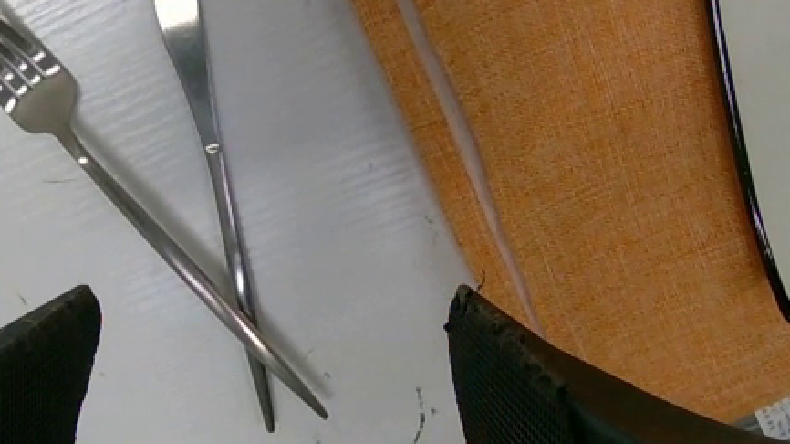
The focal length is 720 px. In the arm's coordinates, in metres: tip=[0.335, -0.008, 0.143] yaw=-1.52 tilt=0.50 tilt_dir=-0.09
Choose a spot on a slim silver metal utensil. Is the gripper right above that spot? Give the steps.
Slim silver metal utensil: at (11, 64)
Spot straight below the gripper: (257, 129)
Gap right in the image: about -0.087 m
Gap up in the image: about 0.025 m
Image right, in the arm's axes = (cos(yaw), sin(yaw)) = (cos(-1.52), sin(-1.52)) = (0.051, -0.999)
Image up, in the arm's axes = (-sin(yaw), cos(yaw)) = (0.999, 0.051)
Move = gap right * image right + gap up * image up = -0.087 * (0.051, -0.999) + 0.025 * (0.999, 0.051) = (0.021, 0.088) m
Goal = tip + move = (0.335, -0.008) + (0.021, 0.088) = (0.356, 0.080) m
Distance to move = sqrt(0.021^2 + 0.088^2) = 0.090 m
Lined up (within 0.02 m)? 0.090 >= 0.02, so no
